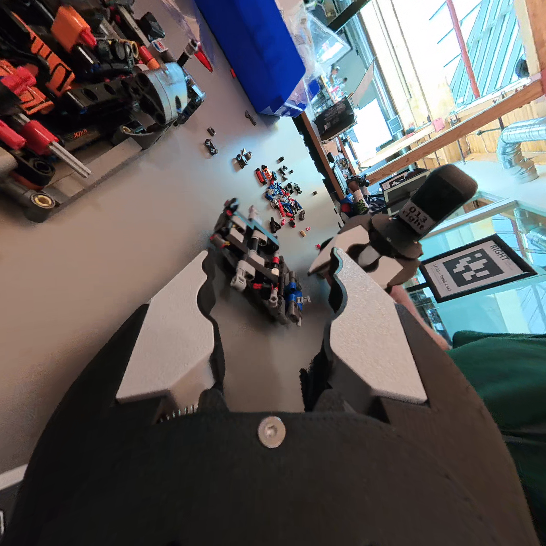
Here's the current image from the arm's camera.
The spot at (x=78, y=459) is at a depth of 48 mm.
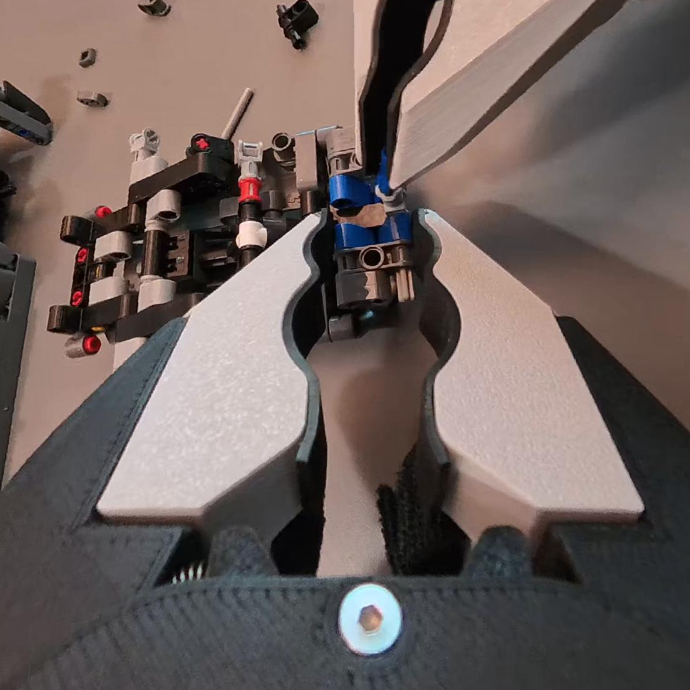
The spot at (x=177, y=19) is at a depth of 223 mm.
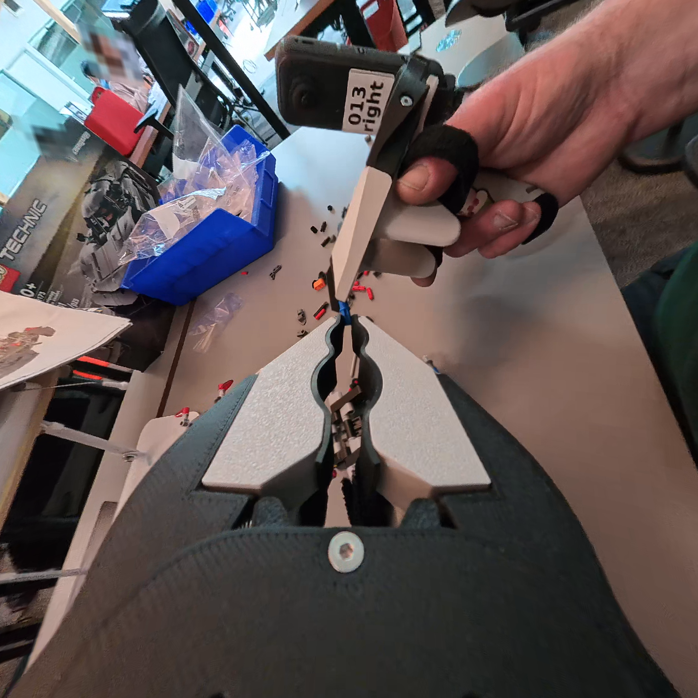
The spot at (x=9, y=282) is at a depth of 413 mm.
